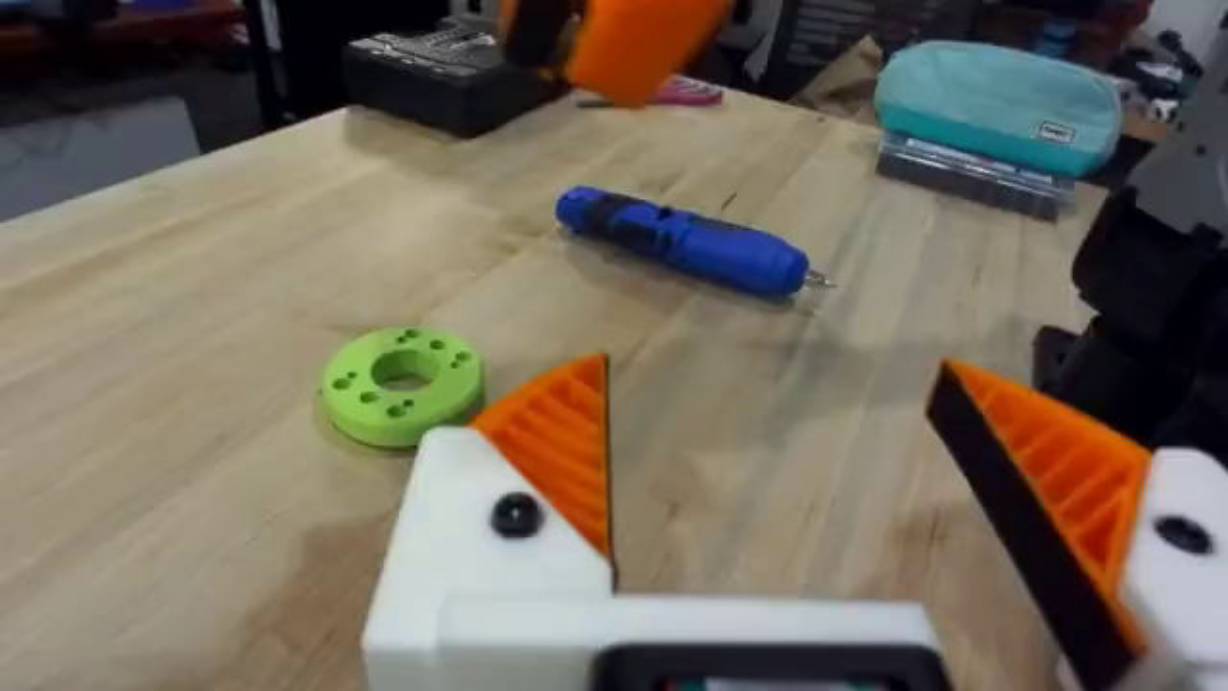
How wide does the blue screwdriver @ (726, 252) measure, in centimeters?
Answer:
4.2 centimeters
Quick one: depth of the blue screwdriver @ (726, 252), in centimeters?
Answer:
52.0 centimeters
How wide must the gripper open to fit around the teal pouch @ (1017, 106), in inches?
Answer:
4.5 inches
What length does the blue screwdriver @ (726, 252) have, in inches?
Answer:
9.2 inches
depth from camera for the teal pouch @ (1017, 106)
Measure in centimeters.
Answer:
71.5 centimeters
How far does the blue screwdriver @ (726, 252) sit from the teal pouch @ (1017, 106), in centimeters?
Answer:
42.3 centimeters
